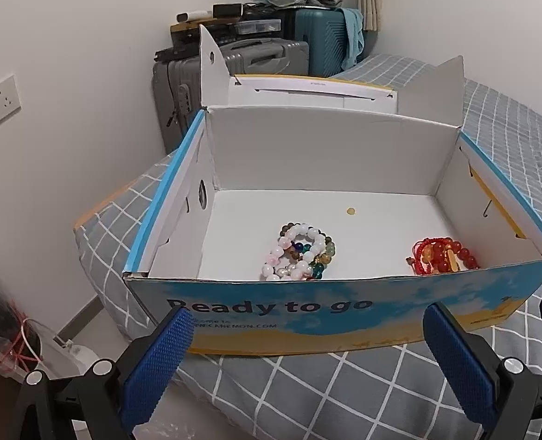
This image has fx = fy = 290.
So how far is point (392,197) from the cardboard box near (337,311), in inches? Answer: 10.3 inches
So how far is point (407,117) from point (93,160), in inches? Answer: 30.3 inches
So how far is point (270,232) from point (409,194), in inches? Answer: 8.5 inches
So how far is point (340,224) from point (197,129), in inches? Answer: 7.8 inches
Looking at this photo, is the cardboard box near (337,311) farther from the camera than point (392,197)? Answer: nope
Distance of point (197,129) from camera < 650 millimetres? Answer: yep
